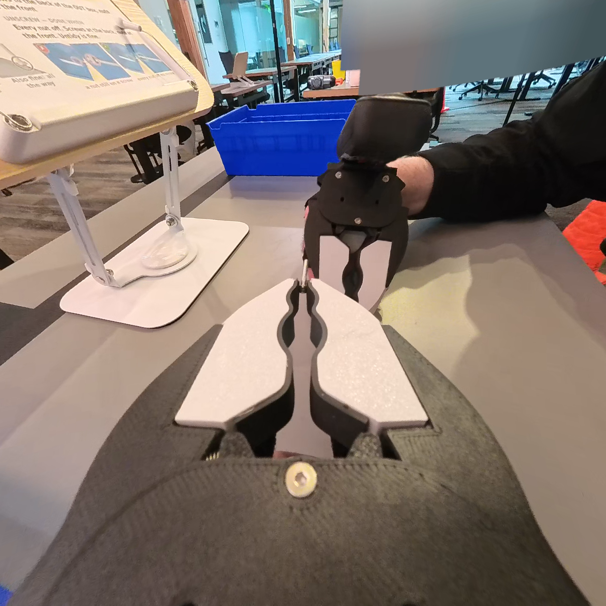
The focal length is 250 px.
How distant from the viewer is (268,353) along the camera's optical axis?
0.082 meters

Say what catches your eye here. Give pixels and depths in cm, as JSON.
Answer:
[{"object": "instruction board", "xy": [82, 65], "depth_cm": 22.3}, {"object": "blue bin", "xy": [278, 137], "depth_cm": 49.8}, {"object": "white tablet stand", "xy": [154, 275], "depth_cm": 32.3}]

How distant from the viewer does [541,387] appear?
0.649 ft

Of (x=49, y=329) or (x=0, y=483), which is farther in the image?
(x=49, y=329)

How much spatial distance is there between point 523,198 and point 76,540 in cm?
48.5

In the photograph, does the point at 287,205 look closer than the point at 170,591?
No

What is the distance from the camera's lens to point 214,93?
2.467 meters

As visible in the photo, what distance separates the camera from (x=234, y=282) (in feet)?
1.034

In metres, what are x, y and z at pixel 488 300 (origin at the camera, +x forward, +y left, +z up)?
(0.265, -0.193, 0.002)

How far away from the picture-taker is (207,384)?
7.2cm

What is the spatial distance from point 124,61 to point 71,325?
28.0 centimetres

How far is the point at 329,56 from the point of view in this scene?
181.81 inches

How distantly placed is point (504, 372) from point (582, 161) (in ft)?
0.947

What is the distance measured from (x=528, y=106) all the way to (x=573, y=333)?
569.0 centimetres

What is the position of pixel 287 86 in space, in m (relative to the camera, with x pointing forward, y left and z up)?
(4.477, 0.270, 3.821)

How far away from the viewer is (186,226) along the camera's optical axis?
41.9cm

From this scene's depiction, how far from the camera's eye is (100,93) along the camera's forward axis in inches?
8.85

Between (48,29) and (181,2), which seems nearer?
(48,29)
